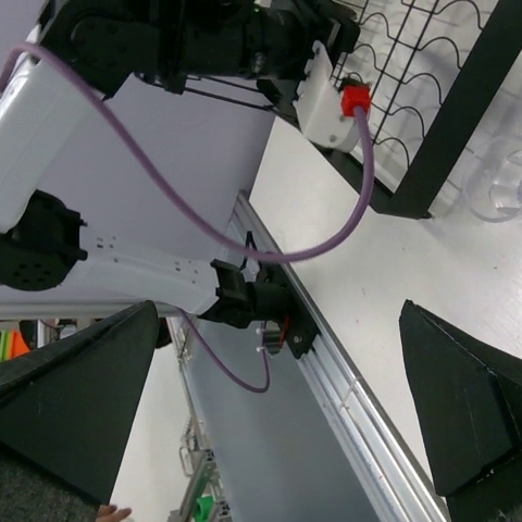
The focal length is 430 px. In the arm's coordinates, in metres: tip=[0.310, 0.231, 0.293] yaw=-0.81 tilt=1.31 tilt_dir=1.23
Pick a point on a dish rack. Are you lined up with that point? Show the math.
Dish rack: at (434, 59)
Spot straight below the gripper: right of the picture
Error right in the picture ≈ -0.153 m
Error up in the picture ≈ 0.281 m
Picture right, in the arm's axes = (cos(yaw), sin(yaw)) = (cos(-0.81), sin(-0.81)) = (0.689, -0.724)
Picture up, in the arm's axes = (-sin(yaw), cos(yaw)) = (0.724, 0.689)
Move = error right · picture right + error up · picture up = -0.153 · (0.689, -0.724) + 0.281 · (0.724, 0.689) = (0.098, 0.304) m
Goal = tip + move = (0.310, 0.231) + (0.098, 0.304) = (0.408, 0.535) m
Length of the move = √(0.098² + 0.304²) = 0.319 m
Lined up (within 0.02 m)? 0.319 ≥ 0.02, so no
